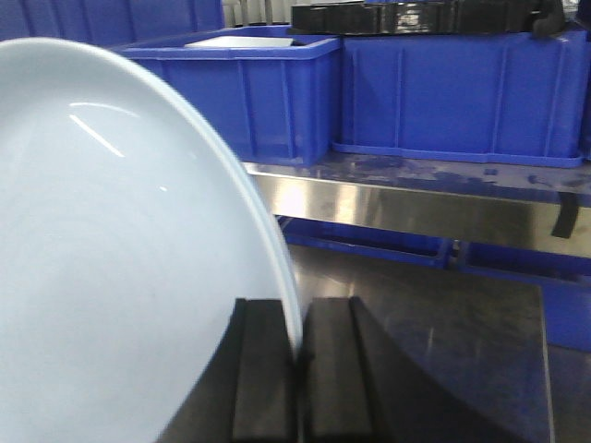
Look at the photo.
sensor-to-shelf at (415, 208) distance = 549 mm.
the point at (300, 45) distance to camera = 666 mm.
depth of the point at (223, 324) = 141 mm.
the point at (126, 87) ↔ the shelf at (415, 208) distance = 456 mm.
far object the point at (186, 402) vs the point at (126, 87) = The point at (126, 87).
Euclidean the point at (223, 324)–the point at (150, 343) = 33 mm.
distance camera to the point at (2, 408) = 175 mm.
